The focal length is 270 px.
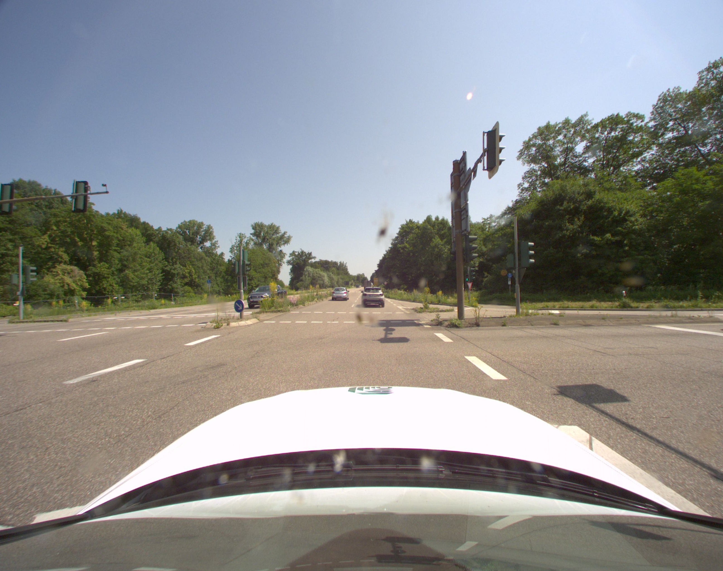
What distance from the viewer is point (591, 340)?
743 centimetres

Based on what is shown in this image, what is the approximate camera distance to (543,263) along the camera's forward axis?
24.5 metres

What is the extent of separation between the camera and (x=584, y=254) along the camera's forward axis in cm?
2305

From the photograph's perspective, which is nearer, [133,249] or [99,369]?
[99,369]

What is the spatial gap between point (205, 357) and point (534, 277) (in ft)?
97.4

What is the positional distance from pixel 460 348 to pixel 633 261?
23.6m

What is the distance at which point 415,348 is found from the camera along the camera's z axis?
6.79m

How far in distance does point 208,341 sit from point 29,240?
70.0 metres

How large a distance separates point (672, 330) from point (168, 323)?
20.1 m

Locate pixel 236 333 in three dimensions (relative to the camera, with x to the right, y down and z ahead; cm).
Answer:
(-444, 168, 921)

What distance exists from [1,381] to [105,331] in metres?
8.02

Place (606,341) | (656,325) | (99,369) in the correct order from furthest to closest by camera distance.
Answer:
(656,325)
(606,341)
(99,369)

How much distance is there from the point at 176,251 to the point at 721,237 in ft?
314

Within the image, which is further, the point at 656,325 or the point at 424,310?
the point at 424,310

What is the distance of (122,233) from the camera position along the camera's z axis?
57887mm

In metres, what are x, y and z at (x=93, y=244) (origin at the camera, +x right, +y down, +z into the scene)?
(-52.88, -7.53, 52.39)

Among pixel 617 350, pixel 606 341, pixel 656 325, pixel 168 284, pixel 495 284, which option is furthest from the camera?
pixel 168 284

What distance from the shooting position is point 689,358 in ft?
18.0

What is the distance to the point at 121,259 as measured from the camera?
52.3 meters

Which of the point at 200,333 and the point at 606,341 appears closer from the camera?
the point at 606,341

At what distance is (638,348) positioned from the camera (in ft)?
20.8

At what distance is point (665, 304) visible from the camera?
51.5 feet

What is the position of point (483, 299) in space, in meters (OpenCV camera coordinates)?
(12.28, 1.64, 28.38)
